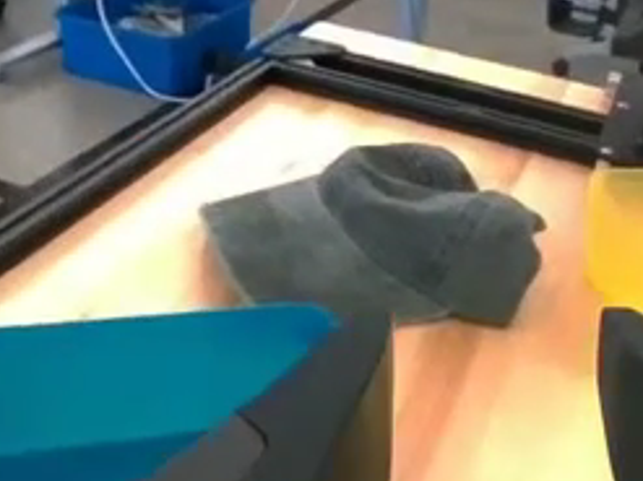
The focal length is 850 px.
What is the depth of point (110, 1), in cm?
313.3
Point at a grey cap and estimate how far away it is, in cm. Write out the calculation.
Location: (373, 237)
Endpoints: (206, 223), (531, 239)
Span in the image = sqrt((531 - 206)**2 + (239 - 223)**2) = 325 px
Physical span ~ 19.4 cm
Distance from the camera = focal length * physical span / span in the image = 850 * 19.4 / 325 = 50.7 cm
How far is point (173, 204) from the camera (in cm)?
58.6
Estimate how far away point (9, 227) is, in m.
0.512
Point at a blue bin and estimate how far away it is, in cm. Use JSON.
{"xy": [3, 419], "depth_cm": 36.4}
